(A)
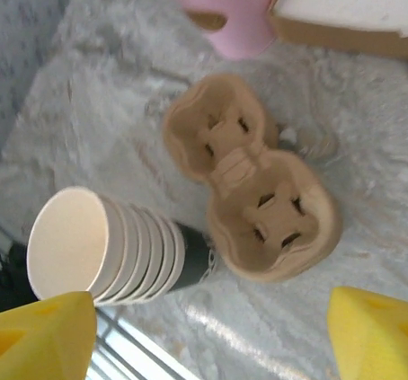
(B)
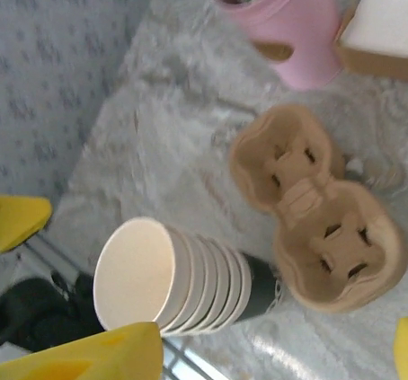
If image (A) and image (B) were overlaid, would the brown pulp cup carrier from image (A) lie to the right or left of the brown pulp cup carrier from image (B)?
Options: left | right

left

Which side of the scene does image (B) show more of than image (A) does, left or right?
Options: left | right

left

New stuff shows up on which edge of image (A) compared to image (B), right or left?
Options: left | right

right

